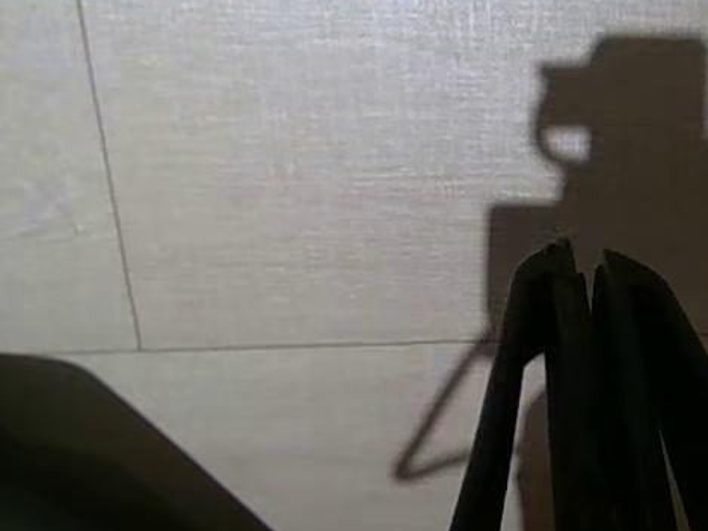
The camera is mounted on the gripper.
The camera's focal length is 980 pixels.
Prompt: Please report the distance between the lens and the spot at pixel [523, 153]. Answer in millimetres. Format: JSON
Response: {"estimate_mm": 429}

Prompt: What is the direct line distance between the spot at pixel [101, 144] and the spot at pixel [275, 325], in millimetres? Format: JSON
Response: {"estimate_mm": 112}

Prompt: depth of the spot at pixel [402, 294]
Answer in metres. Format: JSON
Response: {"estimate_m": 0.460}

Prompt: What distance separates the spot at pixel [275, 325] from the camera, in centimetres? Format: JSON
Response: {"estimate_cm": 47.6}

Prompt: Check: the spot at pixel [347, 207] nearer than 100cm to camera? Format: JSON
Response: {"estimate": true}

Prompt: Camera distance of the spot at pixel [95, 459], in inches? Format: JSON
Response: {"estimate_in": 20.3}

